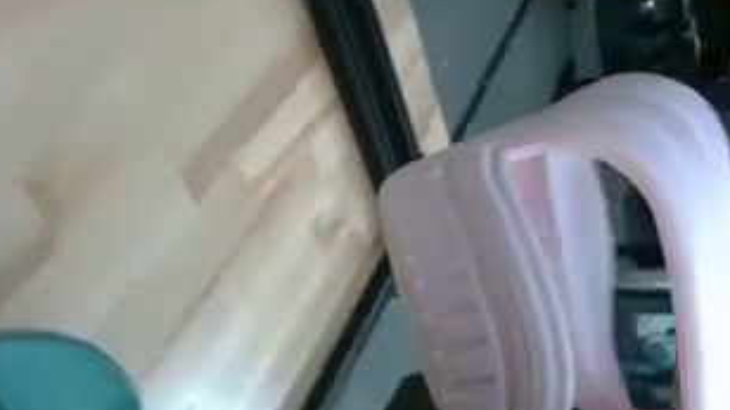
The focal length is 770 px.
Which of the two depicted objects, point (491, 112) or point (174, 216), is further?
point (491, 112)

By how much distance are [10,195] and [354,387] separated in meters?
0.329

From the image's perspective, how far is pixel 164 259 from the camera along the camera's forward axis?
0.460m

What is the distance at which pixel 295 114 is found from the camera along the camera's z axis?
1.939 ft

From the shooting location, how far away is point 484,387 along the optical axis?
0.290 ft

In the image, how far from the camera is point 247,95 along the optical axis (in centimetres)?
54.1

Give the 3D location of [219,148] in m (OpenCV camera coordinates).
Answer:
(-0.092, -0.035, 0.509)

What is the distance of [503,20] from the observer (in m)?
3.694

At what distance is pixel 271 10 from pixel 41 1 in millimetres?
199

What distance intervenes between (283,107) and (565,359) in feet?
1.659

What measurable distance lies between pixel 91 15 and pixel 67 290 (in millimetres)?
143

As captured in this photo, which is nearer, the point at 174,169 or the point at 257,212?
the point at 174,169

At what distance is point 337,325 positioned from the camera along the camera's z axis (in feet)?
2.075

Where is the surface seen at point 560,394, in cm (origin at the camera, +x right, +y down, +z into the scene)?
(2.2, 2.2, 8.6)

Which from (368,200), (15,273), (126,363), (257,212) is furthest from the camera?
(368,200)

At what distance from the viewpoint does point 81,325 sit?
0.402 meters

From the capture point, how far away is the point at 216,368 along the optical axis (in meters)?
0.494
